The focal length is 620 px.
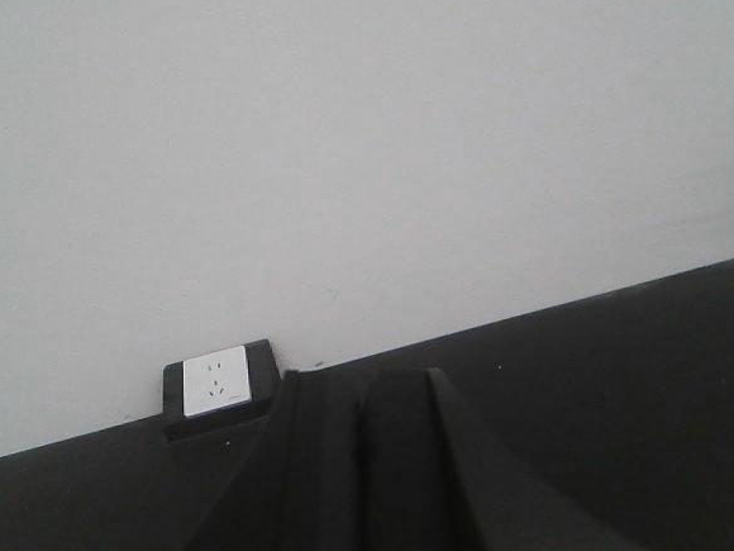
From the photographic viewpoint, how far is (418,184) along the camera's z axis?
2.747 ft

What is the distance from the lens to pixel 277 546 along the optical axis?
7.6 cm

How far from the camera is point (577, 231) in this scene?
34.91 inches

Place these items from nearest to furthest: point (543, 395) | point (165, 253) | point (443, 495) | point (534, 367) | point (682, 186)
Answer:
1. point (443, 495)
2. point (543, 395)
3. point (534, 367)
4. point (165, 253)
5. point (682, 186)

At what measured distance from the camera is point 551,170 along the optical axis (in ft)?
2.796

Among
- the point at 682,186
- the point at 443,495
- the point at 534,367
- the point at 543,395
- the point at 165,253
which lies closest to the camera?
the point at 443,495

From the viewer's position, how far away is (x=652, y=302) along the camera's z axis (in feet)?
2.779

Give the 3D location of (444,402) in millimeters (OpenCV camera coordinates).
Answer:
(13, 21, 107)

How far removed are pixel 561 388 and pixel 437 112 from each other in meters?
0.375

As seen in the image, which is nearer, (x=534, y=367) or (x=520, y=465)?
(x=520, y=465)

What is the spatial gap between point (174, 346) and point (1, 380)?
0.227 metres

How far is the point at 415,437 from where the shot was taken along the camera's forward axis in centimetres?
9.8

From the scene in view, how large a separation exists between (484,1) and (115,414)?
736 mm

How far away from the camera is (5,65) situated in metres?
0.732

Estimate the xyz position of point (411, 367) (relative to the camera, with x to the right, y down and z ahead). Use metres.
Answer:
(0.059, 0.121, 0.825)

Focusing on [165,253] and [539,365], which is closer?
[539,365]

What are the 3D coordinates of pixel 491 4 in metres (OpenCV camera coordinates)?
(0.155, -0.338, 0.772)

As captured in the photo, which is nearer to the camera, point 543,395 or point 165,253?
point 543,395

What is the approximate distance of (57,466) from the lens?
0.811 metres

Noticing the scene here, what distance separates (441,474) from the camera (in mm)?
90

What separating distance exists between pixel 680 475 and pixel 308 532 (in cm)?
55.9

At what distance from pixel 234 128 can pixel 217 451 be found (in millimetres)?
396

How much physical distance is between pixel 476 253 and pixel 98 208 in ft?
1.658
